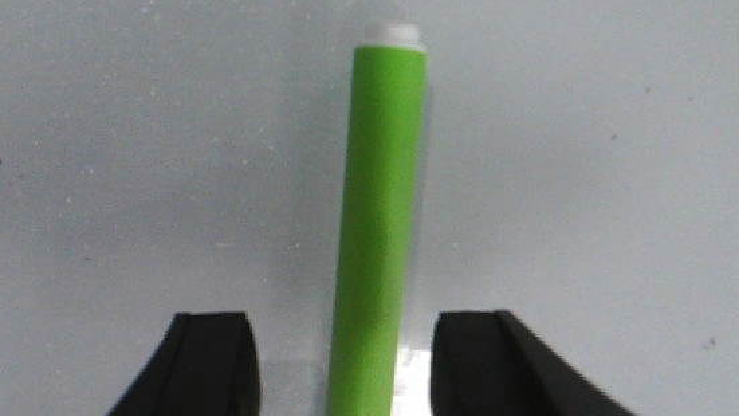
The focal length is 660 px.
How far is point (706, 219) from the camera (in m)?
0.15
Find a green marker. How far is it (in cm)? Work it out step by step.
Position in the image: (384, 130)
Opposite edges: (337, 271), (403, 276)
Span in pixels = √((403 - 337)² + (276 - 271)²) = 66 px
Actual span ≈ 1.4 cm
Depth = focal length × actual span / span in pixels = 660 × 1.4 / 66 = 14.0 cm
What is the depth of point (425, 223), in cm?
15.3
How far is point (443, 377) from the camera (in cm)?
10.0
